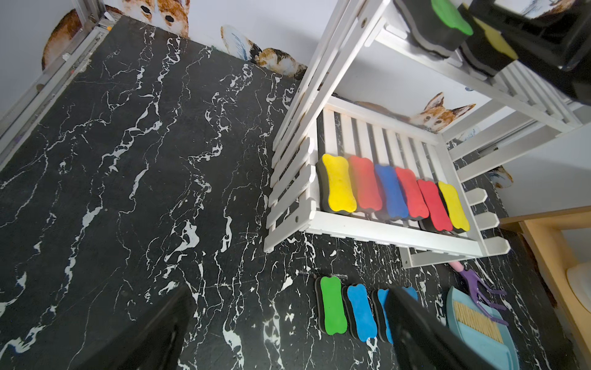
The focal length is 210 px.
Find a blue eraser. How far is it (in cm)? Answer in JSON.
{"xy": [397, 210], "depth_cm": 25.6}
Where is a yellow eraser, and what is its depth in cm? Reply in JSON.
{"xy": [456, 213], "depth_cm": 29.7}
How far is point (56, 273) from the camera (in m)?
0.238
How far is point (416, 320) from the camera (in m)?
0.074
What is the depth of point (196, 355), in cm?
25.0
